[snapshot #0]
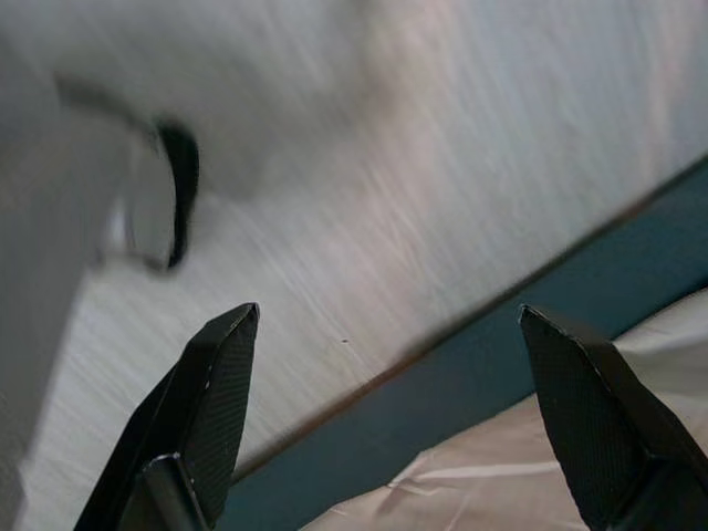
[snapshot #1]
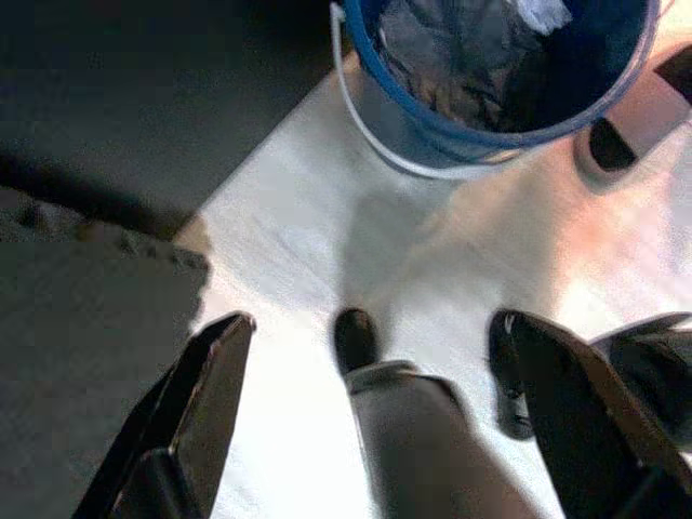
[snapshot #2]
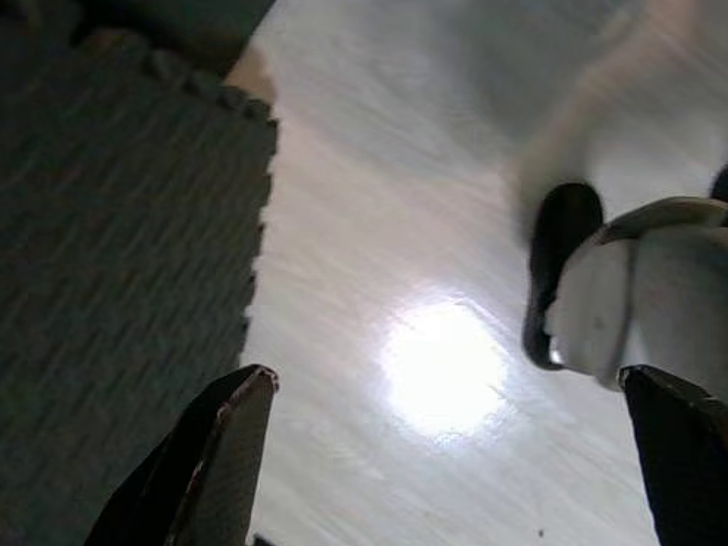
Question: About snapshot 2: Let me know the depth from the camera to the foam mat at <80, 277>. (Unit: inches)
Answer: 14.9 in

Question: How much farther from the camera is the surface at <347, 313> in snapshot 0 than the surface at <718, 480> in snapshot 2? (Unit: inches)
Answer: 23.3 in

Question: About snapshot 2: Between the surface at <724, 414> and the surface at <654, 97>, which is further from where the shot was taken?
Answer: the surface at <654, 97>

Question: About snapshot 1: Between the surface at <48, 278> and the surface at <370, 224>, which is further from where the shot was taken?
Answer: the surface at <370, 224>

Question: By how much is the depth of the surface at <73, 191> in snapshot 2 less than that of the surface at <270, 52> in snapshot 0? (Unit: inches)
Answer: 7.0 in

